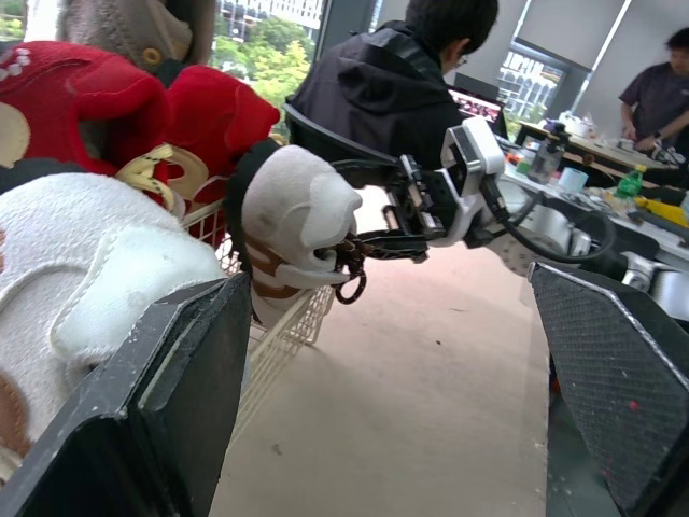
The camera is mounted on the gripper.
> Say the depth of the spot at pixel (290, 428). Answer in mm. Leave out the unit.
293
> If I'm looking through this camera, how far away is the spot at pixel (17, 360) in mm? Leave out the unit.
96
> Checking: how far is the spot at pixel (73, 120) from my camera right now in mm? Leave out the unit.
140
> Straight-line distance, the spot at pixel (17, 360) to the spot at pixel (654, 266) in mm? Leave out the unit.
466
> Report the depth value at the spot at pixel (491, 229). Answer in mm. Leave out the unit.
360
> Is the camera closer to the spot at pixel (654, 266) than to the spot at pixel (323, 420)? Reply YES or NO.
NO.
